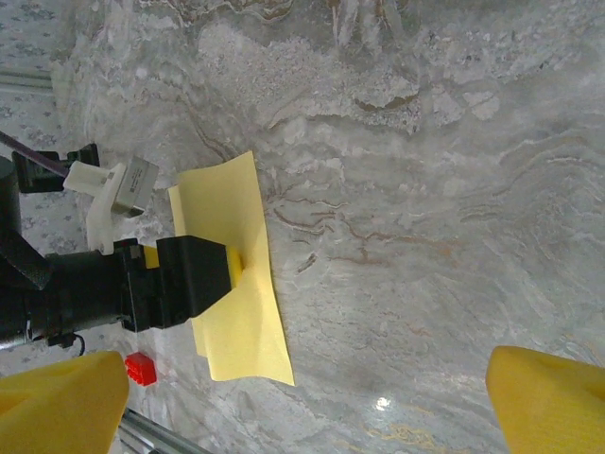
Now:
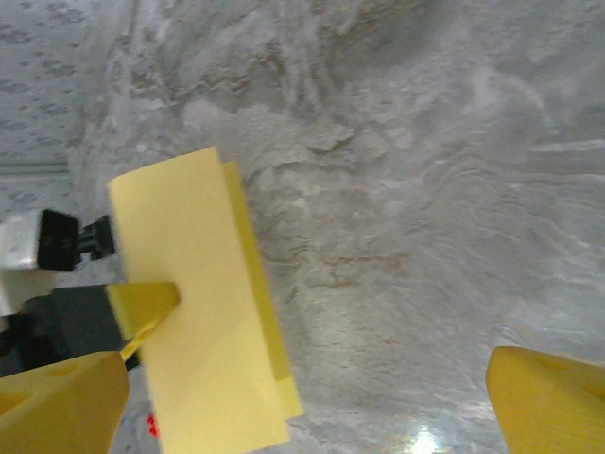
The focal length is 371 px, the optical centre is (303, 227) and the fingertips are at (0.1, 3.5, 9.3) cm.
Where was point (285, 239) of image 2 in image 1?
[309, 202]
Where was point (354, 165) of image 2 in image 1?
[411, 130]
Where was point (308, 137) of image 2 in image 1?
[357, 88]
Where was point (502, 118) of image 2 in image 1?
out of view
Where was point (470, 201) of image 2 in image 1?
[560, 195]
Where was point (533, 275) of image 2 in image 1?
out of view
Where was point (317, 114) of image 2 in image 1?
[373, 62]
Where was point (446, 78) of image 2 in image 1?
[566, 36]
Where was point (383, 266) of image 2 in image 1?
[427, 250]
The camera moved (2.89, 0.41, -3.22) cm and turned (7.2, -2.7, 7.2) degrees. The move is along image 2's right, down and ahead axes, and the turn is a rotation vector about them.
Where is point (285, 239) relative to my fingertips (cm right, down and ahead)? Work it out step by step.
In image 1: (309, 202)
Lens distortion: small
With the camera's turn undone = (309, 202) rotated by (-7.2, 2.7, -7.2) degrees = (326, 247)
Disparity in x = 326 - 285 = 41 px
Pixels from centre = 326 - 303 = 23 px
Depth = (focal length · move right - pixels from centre · move ahead) / disparity = (371 · 2.89 - 23 · (-3.22)) / 41 = (1072.19 - (-74.06)) / 41 = 1146.25 / 41 = 28.0 cm
Right of the camera = (x - centre x) · depth / focal length = (285 - 303) · 28.0 / 371 = -1.4 cm
Down from the camera = (y - centre y) · depth / focal length = (239 - 227) · 28.0 / 371 = 0.9 cm
From the fingertips = (right, down, depth) - fingertips = (-1.4, 0.9, 28.0) - (0.1, 3.5, 9.3) = (-1.5, -2.6, 18.7) cm
Would closing now pinch that exact spot? no
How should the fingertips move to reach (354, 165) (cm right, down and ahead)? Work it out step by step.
In image 1: (411, 130)
Lens distortion: small
With the camera's turn undone = (411, 130) rotated by (-7.2, 2.7, -7.2) degrees = (417, 164)
Disparity in x = 417 - 354 = 63 px
Pixels from centre = 417 - 303 = 114 px
Depth = (focal length · move right - pixels from centre · move ahead) / disparity = (371 · 2.89 - 114 · (-3.22)) / 63 = (1072.19 - (-367.08)) / 63 = 1439.27 / 63 = 22.8 cm
Right of the camera = (x - centre x) · depth / focal length = (354 - 303) · 22.8 / 371 = 3.1 cm
Down from the camera = (y - centre y) · depth / focal length = (165 - 227) · 22.8 / 371 = -3.8 cm
From the fingertips = (right, down, depth) - fingertips = (3.1, -3.8, 22.8) - (0.1, 3.5, 9.3) = (3.0, -7.3, 13.5) cm
Would closing now pinch that exact spot? no
